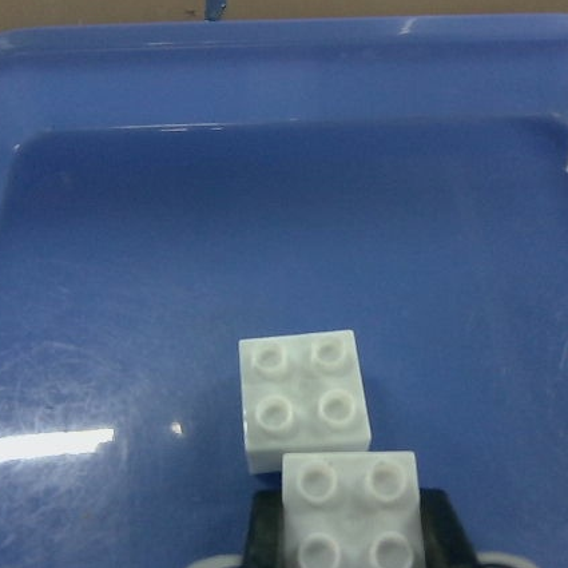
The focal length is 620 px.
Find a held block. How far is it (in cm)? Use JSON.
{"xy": [353, 525], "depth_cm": 13.9}
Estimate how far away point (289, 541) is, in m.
0.138
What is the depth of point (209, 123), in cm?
24.1
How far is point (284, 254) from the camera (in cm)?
21.1
